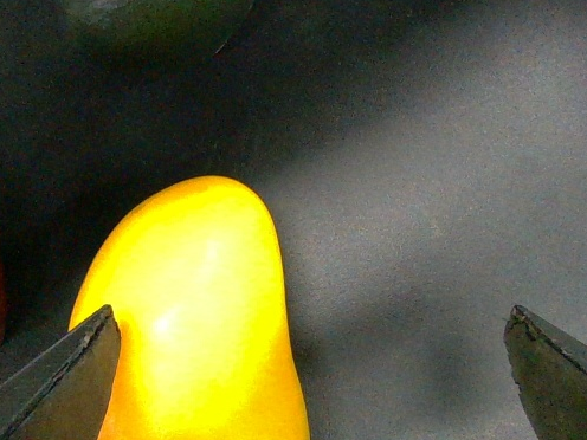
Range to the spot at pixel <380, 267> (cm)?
15.2 cm.

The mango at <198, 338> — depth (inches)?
4.0 in.

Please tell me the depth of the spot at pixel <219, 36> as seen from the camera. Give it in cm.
14.0 cm.

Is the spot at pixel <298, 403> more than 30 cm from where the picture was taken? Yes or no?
No.

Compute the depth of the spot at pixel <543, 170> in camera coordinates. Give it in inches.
6.1 in.

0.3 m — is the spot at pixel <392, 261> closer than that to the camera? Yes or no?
Yes.

